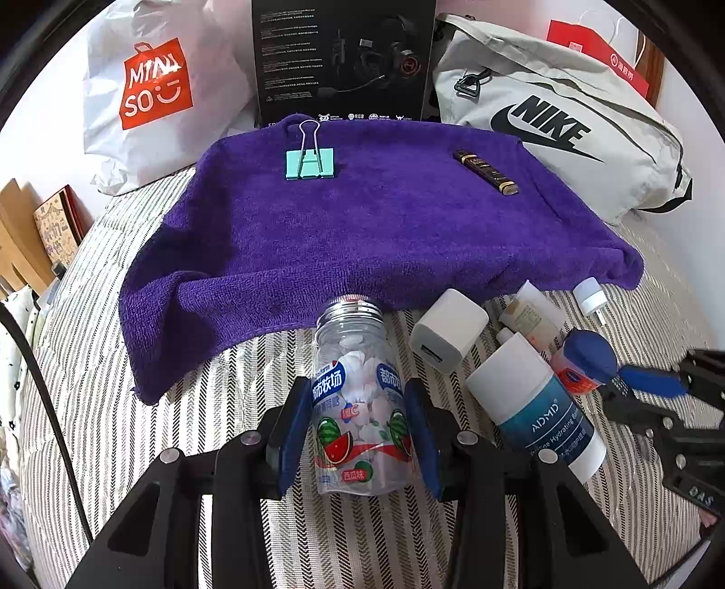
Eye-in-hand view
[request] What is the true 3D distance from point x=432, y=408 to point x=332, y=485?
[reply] 4.4 centimetres.
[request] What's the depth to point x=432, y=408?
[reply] 9.2 centimetres.
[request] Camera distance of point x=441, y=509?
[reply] 9.4 centimetres.
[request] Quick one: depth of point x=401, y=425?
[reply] 9.0 centimetres.
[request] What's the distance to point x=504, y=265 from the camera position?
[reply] 12.8 centimetres.
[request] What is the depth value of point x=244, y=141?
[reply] 21.7 centimetres.
